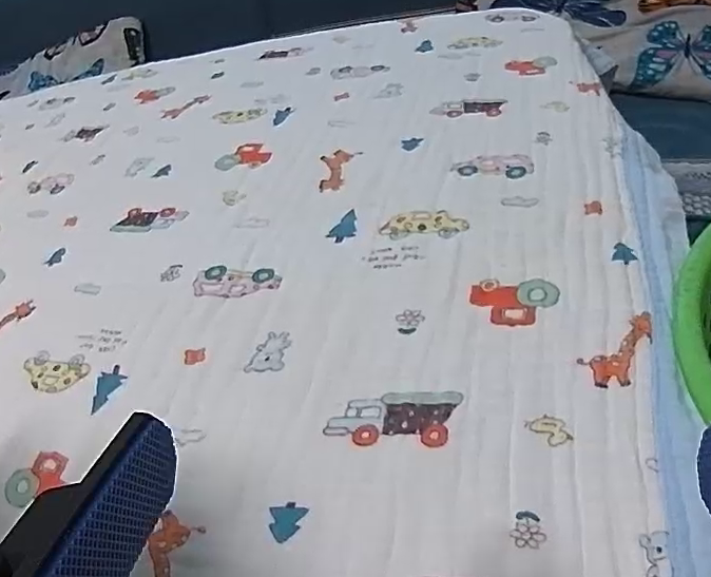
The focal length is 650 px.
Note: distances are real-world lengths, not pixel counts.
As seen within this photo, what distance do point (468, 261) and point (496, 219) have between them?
39 millimetres

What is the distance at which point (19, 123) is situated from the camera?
0.661 m

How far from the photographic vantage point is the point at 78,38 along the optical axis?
4.599 ft

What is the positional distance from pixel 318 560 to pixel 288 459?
5.1cm

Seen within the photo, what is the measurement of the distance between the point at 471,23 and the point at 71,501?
2.063 feet

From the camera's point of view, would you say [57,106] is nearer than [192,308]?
No

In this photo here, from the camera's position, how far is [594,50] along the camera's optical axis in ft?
3.465

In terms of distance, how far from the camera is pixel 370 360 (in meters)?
0.304

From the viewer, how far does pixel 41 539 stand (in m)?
0.074

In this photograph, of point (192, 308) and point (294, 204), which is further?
point (294, 204)

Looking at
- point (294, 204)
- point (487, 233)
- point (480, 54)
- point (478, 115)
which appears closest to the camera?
point (487, 233)

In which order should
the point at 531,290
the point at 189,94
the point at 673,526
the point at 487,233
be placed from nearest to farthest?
the point at 673,526
the point at 531,290
the point at 487,233
the point at 189,94

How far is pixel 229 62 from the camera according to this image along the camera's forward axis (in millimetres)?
653

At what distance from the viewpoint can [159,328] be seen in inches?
13.80

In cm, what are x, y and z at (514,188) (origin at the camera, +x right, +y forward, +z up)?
(9.6, 38.4, 6.1)

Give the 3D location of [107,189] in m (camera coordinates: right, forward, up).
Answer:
(-0.200, 0.489, 0.075)

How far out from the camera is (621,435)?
241mm

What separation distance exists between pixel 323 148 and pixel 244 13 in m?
1.062

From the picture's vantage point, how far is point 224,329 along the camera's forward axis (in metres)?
0.339

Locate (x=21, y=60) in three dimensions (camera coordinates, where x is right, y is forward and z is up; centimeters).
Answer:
(-90.3, 148.6, 57.4)

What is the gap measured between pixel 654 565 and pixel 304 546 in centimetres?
12.9

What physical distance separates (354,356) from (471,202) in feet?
0.432

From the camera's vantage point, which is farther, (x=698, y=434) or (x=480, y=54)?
(x=480, y=54)
